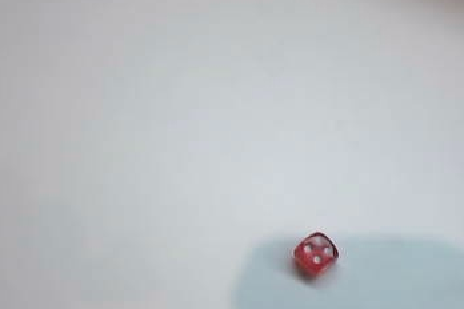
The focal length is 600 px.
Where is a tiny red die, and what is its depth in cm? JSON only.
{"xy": [314, 253], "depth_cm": 20.9}
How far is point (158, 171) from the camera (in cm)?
23.4
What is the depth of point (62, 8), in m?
0.264
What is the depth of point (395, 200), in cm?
23.0
